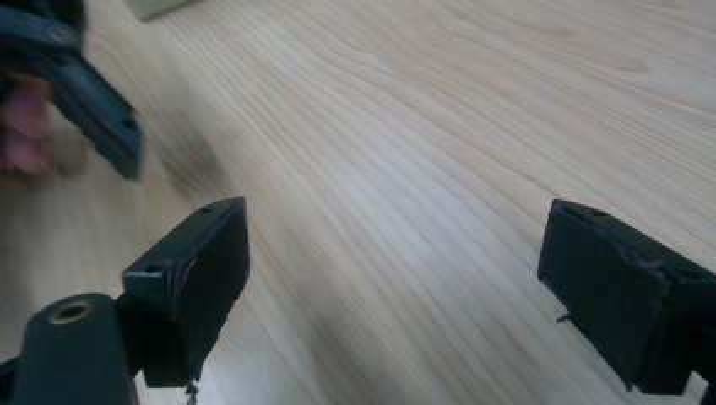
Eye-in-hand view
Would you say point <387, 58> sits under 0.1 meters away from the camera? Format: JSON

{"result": false}

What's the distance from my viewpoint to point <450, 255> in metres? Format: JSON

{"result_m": 0.134}

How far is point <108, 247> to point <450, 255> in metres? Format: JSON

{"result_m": 0.135}

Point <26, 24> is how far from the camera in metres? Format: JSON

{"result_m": 0.111}

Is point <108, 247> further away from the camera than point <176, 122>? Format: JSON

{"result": false}

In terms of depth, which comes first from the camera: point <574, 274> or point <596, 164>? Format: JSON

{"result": "point <574, 274>"}

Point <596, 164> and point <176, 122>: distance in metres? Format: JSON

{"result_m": 0.196}

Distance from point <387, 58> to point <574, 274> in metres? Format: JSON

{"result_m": 0.158}

